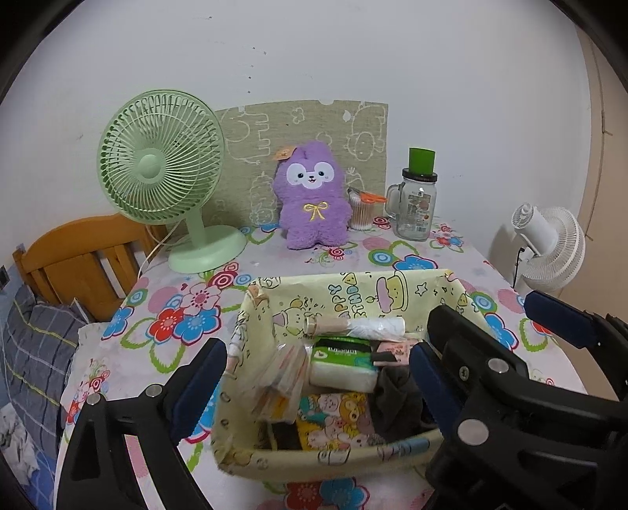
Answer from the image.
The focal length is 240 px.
What distance is the spot at pixel <352, 165> from the camera at? Answer: 20.0 inches
What's the depth of the spot at pixel <212, 383> in this frame? Answer: 3.6 inches
Which has more distance from the camera: the spot at pixel <259, 211> or the spot at pixel <473, 332>? Answer: the spot at pixel <259, 211>
Tell me which of the spot at pixel <467, 248> and the spot at pixel <174, 452> sits nearer to the lens. Answer: the spot at pixel <174, 452>
Along the viewing direction, how far away is the spot at pixel <302, 317>? Answer: 9.1 inches
How far is the spot at pixel <302, 317> to the spot at pixel <473, 332>? Answer: 6.9 inches
Find the real distance, not the image one, between the spot at pixel <259, 211> and the spot at pixel <352, 165>. Answer: 9.6 inches
